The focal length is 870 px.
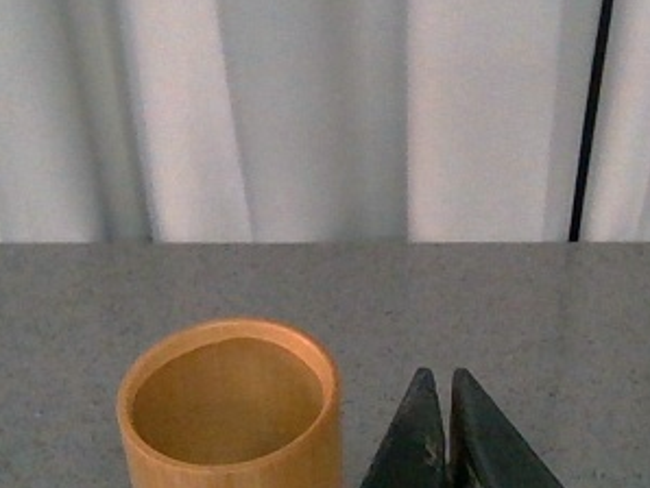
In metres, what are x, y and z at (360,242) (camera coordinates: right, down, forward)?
(0.027, -0.001, 0.639)

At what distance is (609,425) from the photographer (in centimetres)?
47.9

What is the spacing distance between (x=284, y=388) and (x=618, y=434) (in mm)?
213

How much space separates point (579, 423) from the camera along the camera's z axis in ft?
1.579

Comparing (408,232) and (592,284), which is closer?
(592,284)

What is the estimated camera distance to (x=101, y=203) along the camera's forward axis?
2.170 ft

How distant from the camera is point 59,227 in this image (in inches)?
25.63

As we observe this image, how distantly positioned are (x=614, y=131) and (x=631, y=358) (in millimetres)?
165

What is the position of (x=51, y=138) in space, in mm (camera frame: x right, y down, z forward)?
(-192, -75, 610)

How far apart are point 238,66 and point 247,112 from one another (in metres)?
0.034

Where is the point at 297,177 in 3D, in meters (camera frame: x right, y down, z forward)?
(-0.019, -0.048, 0.624)

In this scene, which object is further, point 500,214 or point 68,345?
point 500,214

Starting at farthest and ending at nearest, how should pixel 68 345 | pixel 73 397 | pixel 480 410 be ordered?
pixel 68 345 > pixel 73 397 > pixel 480 410

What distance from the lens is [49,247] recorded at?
64.6 centimetres

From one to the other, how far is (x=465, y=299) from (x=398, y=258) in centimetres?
6.6

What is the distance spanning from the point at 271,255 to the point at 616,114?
0.857ft

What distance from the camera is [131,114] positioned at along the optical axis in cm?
63.2

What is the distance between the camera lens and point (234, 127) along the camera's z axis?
22.96 inches

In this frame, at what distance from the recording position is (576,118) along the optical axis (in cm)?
59.9

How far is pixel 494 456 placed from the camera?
84mm

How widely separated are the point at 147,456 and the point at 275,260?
1.095 feet

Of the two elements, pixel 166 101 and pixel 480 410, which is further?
pixel 166 101

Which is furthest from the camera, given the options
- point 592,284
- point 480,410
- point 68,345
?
point 592,284
